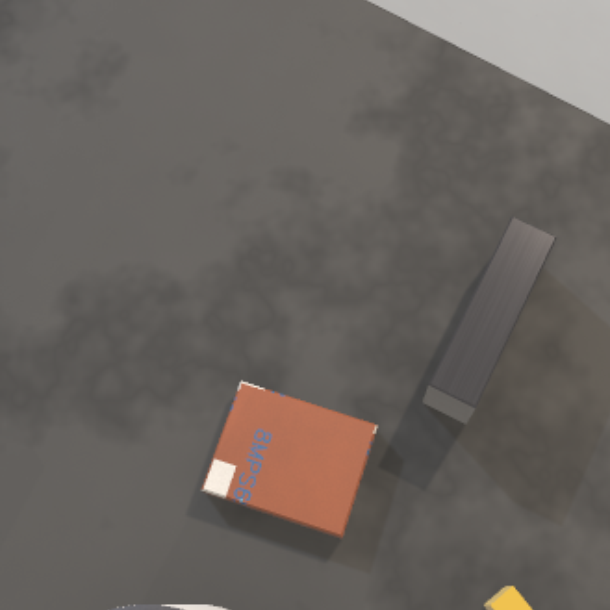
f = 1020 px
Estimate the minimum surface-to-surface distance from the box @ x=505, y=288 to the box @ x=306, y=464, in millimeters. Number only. 22
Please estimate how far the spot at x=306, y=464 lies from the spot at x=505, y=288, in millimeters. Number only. 104
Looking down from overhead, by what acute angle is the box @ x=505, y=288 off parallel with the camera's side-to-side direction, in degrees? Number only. 62
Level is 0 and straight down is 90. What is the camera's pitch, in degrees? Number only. 74
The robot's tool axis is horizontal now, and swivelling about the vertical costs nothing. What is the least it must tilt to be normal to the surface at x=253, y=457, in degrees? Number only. 90
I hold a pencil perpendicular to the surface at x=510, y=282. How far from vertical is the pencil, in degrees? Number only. 0
